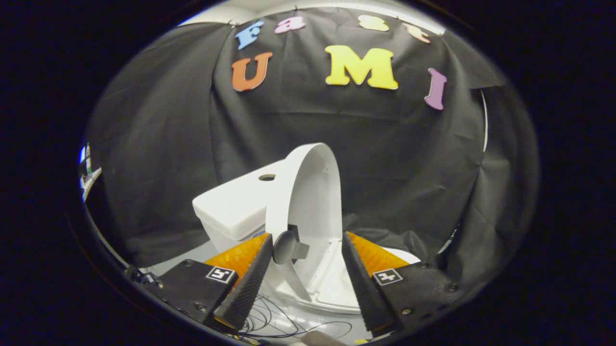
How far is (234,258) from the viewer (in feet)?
0.298

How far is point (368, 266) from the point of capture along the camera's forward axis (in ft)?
0.279

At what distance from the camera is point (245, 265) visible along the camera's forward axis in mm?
84

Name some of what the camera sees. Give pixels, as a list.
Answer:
- grey round knob [287,247]
- lid [313,191]
